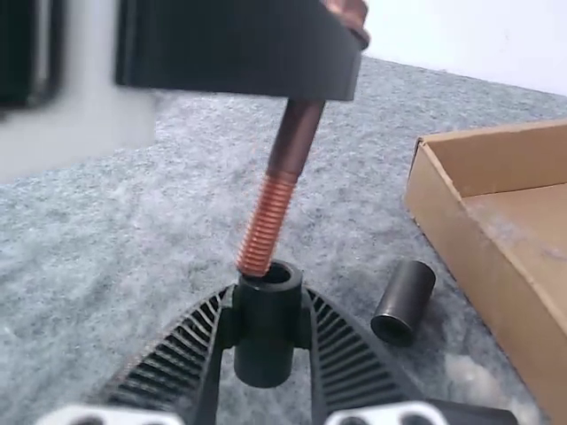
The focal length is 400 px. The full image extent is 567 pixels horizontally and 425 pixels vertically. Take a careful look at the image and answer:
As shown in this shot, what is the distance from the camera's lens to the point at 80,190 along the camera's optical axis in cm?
25.1

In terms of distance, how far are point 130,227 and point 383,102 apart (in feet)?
0.80

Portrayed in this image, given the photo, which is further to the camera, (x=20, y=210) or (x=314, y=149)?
(x=314, y=149)

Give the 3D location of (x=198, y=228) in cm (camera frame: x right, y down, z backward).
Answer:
(-5.1, 0.9, -21.9)

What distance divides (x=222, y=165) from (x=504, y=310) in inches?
7.57

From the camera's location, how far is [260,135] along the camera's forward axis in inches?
12.25

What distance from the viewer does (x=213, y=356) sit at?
0.09 meters

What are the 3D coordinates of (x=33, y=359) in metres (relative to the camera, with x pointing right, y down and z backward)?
(-0.103, 0.058, -0.158)

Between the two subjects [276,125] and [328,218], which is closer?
[328,218]

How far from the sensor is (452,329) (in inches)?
6.53

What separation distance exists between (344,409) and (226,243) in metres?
0.14

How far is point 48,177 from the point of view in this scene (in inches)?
10.45

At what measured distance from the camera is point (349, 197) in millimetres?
243

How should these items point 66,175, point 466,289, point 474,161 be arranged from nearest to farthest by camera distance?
point 466,289 < point 474,161 < point 66,175

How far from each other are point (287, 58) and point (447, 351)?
5.36 inches

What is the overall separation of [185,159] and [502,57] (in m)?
0.31

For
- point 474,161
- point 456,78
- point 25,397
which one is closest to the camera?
point 25,397

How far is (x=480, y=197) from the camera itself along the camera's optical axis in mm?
234

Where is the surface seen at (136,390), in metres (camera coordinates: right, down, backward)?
(-0.031, 0.035, -0.079)

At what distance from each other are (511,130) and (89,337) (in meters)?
0.23

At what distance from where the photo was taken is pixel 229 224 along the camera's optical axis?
0.22 m

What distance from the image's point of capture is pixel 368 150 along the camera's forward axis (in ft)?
0.95

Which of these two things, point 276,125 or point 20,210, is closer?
point 20,210
